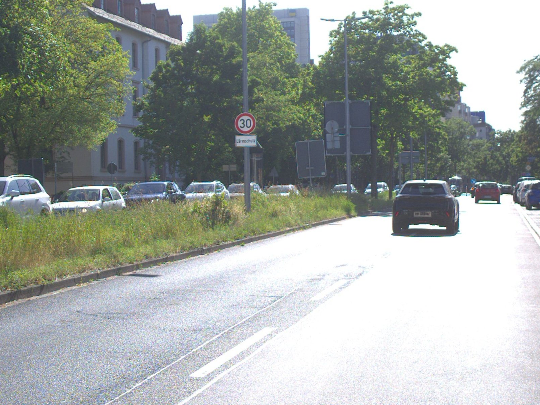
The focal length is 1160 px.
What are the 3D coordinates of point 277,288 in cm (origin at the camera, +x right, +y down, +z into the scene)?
(10, 120, 1630)

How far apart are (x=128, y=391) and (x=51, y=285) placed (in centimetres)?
738

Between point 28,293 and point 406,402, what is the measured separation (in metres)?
7.47

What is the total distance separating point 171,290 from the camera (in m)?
15.9

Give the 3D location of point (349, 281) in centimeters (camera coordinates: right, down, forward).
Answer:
(120, 119, 1744)

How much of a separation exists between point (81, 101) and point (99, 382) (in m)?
53.5

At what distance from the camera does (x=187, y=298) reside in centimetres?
1482

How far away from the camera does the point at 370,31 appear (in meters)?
65.5

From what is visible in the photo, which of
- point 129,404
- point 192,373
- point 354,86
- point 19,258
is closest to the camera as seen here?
point 129,404

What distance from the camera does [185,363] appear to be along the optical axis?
9594 millimetres

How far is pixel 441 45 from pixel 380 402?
58863mm

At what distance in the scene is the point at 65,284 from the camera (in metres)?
15.7

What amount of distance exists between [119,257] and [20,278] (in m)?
3.86

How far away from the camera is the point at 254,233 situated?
28172 millimetres

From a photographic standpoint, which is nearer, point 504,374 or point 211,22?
point 504,374

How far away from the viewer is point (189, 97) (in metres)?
75.6

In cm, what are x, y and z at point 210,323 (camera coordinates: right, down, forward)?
(-63, 127, 1226)

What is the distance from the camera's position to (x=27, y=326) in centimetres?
1218

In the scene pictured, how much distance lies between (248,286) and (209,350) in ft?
20.4

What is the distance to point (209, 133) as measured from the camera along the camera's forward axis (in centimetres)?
7027

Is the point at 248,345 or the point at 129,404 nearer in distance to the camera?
the point at 129,404

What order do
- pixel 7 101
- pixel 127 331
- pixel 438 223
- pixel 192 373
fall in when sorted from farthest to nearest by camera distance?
pixel 7 101
pixel 438 223
pixel 127 331
pixel 192 373
